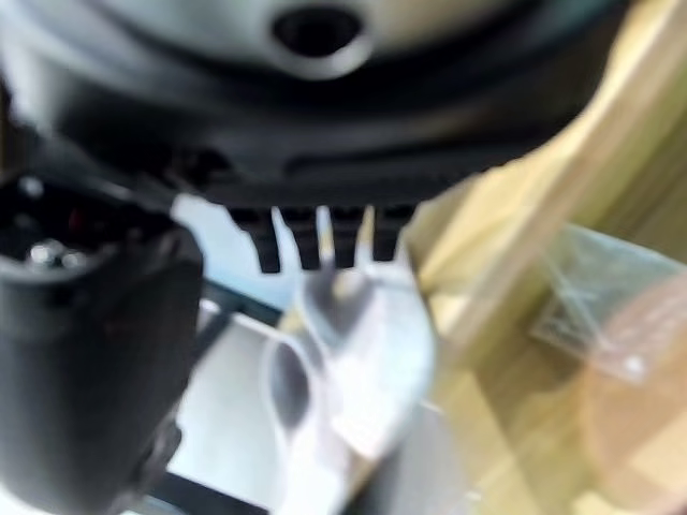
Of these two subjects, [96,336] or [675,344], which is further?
[675,344]

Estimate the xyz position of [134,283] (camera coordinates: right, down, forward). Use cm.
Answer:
(-4.3, 0.4, 6.7)

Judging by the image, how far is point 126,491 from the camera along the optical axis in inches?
3.39

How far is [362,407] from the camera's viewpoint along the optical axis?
180mm

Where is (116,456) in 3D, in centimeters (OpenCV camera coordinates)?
(-5.8, 4.9, 8.2)

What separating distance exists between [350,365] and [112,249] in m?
0.16

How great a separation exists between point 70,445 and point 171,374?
2.5cm

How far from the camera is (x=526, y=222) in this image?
0.464 feet

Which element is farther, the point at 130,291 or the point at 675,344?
the point at 675,344

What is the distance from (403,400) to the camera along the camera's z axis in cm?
17.0

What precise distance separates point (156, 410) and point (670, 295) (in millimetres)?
297

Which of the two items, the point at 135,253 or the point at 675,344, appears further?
the point at 675,344

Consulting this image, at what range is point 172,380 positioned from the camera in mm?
92

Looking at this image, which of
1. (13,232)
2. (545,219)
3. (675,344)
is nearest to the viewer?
(13,232)

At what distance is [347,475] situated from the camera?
20.1 centimetres

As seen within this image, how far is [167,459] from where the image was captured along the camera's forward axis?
10.8cm

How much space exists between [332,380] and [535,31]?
0.691ft

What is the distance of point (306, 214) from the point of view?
11.0 cm

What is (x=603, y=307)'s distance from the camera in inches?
9.68

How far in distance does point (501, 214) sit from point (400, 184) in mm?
109

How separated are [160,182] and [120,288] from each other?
2.3 cm

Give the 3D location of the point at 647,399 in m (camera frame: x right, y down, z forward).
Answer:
(0.201, 0.088, 0.207)

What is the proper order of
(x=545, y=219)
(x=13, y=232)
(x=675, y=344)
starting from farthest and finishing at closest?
(x=675, y=344), (x=545, y=219), (x=13, y=232)
